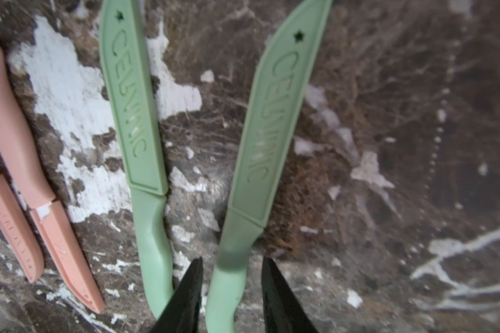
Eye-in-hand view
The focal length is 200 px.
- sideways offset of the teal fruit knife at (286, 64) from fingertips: Right 2.0 cm
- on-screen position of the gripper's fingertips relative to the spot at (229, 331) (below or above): Above
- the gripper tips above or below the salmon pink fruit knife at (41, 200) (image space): Below
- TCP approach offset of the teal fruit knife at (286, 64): 1.6 cm
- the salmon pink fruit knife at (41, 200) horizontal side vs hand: Left
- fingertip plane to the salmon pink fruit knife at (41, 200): 3.0 cm
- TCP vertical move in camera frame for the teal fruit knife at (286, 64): Up
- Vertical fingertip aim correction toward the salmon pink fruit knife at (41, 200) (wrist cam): Up
